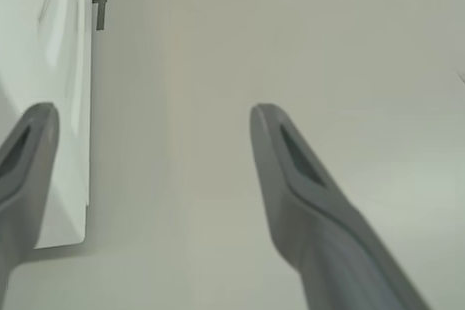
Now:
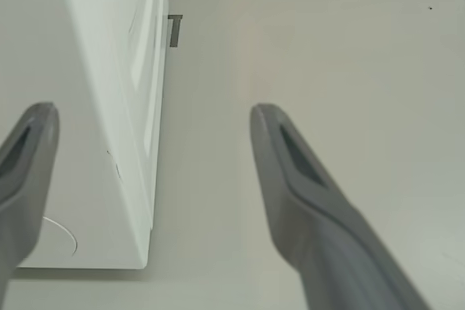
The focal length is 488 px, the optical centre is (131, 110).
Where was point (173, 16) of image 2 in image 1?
[97, 0]
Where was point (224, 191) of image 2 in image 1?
[156, 162]
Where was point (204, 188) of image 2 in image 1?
[137, 161]
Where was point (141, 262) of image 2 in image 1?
[79, 237]
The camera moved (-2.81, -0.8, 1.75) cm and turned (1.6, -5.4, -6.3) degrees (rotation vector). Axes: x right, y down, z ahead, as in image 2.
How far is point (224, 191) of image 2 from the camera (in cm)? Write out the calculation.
Same point in image 1: (156, 162)
Lens distortion: small
Without the rotation = (156, 162) rotated by (-1.6, 5.4, 6.3) degrees = (196, 181)
Disparity in x = 196 - 224 = -28 px
Pixels from centre = 196 - 131 = 65 px
Depth = (focal length × move right - pixels from centre × move ahead) / disparity = (488 × (-2.81) - 65 × 1.75) / (-28) = (-1371.28 - 113.75) / (-28) = -1485.03 / (-28) = 53.0 cm
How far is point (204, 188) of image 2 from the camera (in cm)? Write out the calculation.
Same point in image 1: (137, 161)
Lens distortion: small
Without the rotation = (137, 161) rotated by (-1.6, 5.4, 6.3) degrees = (177, 178)
Disparity in x = 177 - 204 = -27 px
Pixels from centre = 177 - 131 = 46 px
Depth = (focal length × move right - pixels from centre × move ahead) / disparity = (488 × (-2.81) - 46 × 1.75) / (-27) = (-1371.28 - 80.5) / (-27) = -1451.78 / (-27) = 53.8 cm
